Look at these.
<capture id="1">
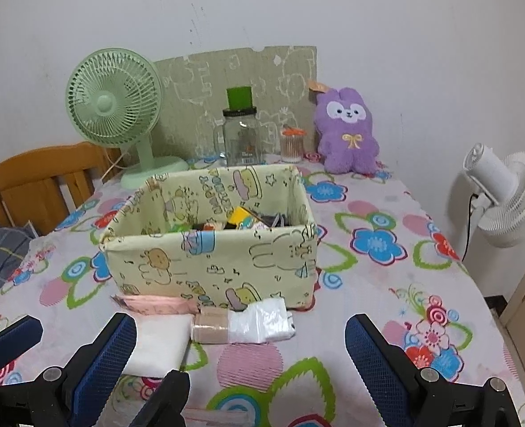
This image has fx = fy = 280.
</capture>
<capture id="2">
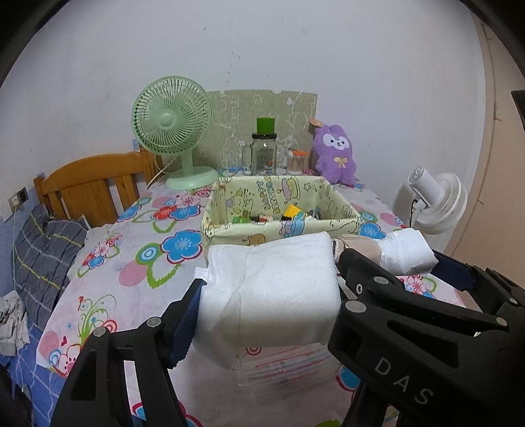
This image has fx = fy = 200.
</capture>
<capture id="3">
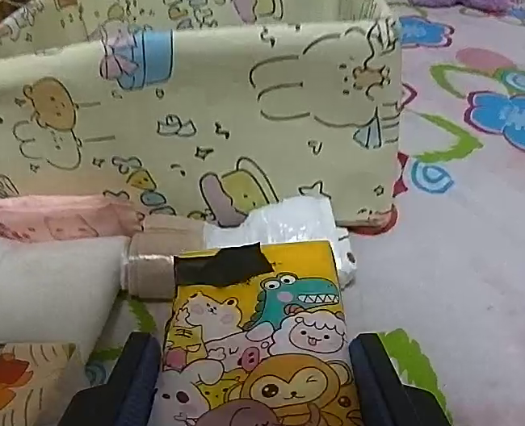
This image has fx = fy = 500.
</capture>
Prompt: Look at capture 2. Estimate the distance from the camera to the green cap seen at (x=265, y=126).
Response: 50.6 cm

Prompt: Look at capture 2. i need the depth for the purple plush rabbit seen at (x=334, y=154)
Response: 56.1 cm

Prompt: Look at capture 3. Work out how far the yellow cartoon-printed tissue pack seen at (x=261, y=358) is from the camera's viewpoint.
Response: 11.4 cm

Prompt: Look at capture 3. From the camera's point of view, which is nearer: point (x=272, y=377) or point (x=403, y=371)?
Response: point (x=272, y=377)

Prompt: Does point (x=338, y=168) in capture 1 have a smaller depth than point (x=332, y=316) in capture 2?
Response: no

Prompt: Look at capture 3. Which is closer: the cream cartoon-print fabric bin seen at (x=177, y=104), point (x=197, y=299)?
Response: point (x=197, y=299)

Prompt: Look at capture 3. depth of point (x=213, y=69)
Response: 17.3 cm

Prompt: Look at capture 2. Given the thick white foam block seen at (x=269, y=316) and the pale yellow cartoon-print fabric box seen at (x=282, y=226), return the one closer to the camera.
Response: the thick white foam block

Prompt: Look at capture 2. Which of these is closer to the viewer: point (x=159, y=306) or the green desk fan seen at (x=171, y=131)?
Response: point (x=159, y=306)

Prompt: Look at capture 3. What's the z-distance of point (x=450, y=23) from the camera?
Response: 44.0 cm

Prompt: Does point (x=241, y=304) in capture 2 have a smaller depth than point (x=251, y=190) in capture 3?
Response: yes

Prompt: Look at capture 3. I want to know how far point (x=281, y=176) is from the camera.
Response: 20.3 cm

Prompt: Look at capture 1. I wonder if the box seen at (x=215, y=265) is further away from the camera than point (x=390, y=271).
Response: no

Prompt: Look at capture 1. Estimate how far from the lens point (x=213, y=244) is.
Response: 21.5 cm

